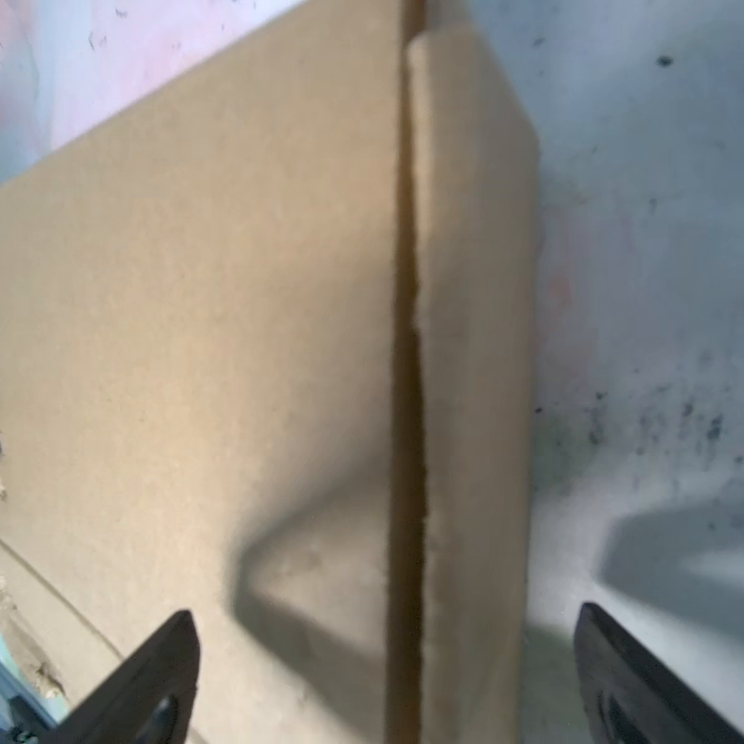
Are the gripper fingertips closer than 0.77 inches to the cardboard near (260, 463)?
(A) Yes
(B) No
(B) No

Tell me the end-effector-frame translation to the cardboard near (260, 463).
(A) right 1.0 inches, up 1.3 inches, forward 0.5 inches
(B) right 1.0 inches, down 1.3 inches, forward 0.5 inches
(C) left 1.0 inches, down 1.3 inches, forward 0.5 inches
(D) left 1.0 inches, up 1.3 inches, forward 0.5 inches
(D) left 1.0 inches, up 1.3 inches, forward 0.5 inches

